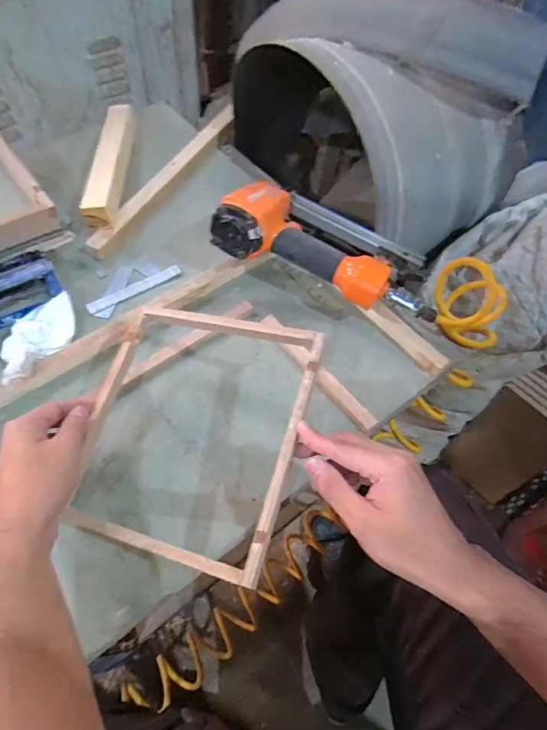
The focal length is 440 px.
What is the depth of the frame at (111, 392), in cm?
37.1
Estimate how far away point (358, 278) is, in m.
0.465
